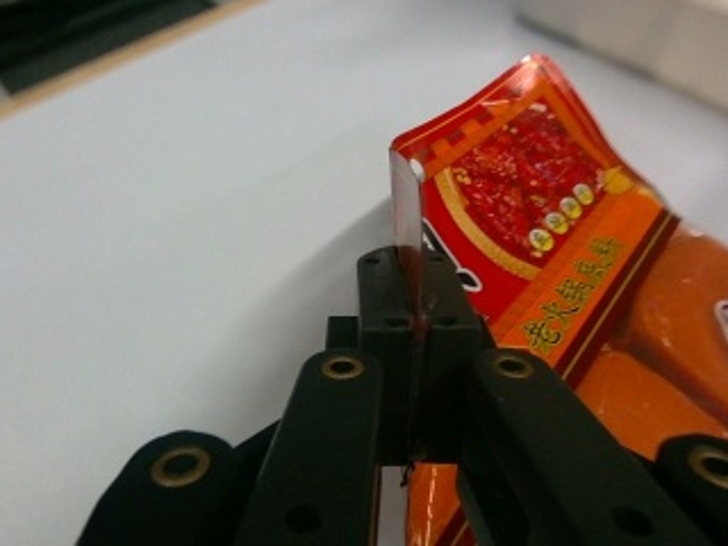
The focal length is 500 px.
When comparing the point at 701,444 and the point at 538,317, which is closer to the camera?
the point at 701,444

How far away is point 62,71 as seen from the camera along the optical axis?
4.696ft

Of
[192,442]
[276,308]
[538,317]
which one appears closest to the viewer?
[192,442]

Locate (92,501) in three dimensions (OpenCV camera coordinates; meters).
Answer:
(-0.091, 0.077, 0.162)

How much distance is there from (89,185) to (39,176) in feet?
0.10

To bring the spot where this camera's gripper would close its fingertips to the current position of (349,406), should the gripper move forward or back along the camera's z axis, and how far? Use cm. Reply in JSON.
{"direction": "back", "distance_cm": 4.9}

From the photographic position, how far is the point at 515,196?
6.77 inches

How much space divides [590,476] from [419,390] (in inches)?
1.31

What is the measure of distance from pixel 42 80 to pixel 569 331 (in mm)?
1707

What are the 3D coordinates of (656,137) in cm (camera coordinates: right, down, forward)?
(15.6, -7.2, 26.6)

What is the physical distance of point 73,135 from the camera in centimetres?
27.2

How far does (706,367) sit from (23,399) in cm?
23.5

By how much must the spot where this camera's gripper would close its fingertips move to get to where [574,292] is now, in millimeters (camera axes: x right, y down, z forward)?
(59, -2, 44)

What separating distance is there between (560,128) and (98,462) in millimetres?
211

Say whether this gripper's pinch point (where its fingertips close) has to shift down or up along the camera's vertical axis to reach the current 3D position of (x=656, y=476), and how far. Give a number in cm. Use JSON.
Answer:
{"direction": "down", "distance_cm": 1.7}

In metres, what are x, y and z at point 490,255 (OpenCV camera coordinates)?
(0.040, -0.005, 0.157)

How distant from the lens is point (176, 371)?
0.620 ft

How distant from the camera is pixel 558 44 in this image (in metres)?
0.32

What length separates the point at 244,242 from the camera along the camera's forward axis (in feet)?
0.74

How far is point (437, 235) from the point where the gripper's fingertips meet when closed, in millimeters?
47

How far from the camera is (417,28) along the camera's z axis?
33.4 centimetres

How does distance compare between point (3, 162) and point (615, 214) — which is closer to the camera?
point (615, 214)

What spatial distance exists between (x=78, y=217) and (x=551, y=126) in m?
0.22

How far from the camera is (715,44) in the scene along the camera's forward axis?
25.2cm

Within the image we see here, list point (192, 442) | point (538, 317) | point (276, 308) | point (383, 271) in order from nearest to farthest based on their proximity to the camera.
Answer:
point (192, 442), point (383, 271), point (538, 317), point (276, 308)

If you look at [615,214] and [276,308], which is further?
[276,308]

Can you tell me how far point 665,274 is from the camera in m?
0.17
